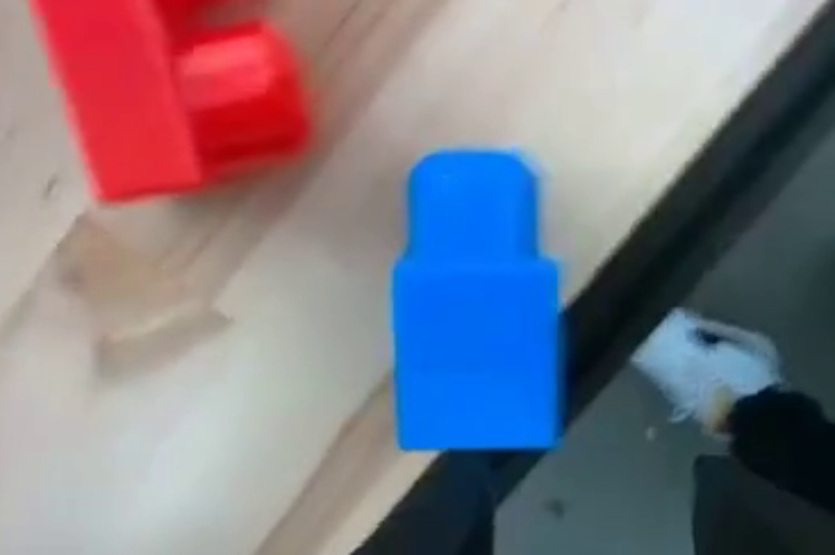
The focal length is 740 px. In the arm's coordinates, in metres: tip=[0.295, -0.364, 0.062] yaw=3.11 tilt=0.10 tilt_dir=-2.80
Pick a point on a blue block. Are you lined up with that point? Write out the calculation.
Blue block: at (478, 283)
Spot straight below the gripper: (563, 402)
Error right in the picture ≈ -0.016 m
Error up in the picture ≈ 0.024 m
Picture right, in the arm's axes = (cos(yaw), sin(yaw)) = (cos(3.11), sin(3.11)) = (-1.000, 0.032)
Picture up, in the arm's axes = (-sin(yaw), cos(yaw)) = (-0.032, -1.000)
Move = error right * picture right + error up * picture up = -0.016 * (-1.000, 0.032) + 0.024 * (-0.032, -1.000) = (0.015, -0.025) m
New position = tip + move = (0.295, -0.364) + (0.015, -0.025) = (0.310, -0.389) m
Length of the move = sqrt(0.015^2 + (-0.025)^2) = 0.029 m
Lined up (within 0.02 m)? 0.029 >= 0.02, so no
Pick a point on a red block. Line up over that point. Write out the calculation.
Red block: at (185, 92)
Spot straight below the gripper: (563, 402)
Error right in the picture ≈ -0.066 m
Error up in the picture ≈ 0.058 m
Picture right, in the arm's axes = (cos(yaw), sin(yaw)) = (cos(3.11), sin(3.11)) = (-1.000, 0.032)
Picture up, in the arm's axes = (-sin(yaw), cos(yaw)) = (-0.032, -1.000)
Move = error right * picture right + error up * picture up = -0.066 * (-1.000, 0.032) + 0.058 * (-0.032, -1.000) = (0.064, -0.060) m
New position = tip + move = (0.295, -0.364) + (0.064, -0.060) = (0.359, -0.424) m
Length of the move = sqrt(0.064^2 + (-0.060)^2) = 0.088 m
Lined up to begin with (within 0.02 m)? 0.088 >= 0.02, so no
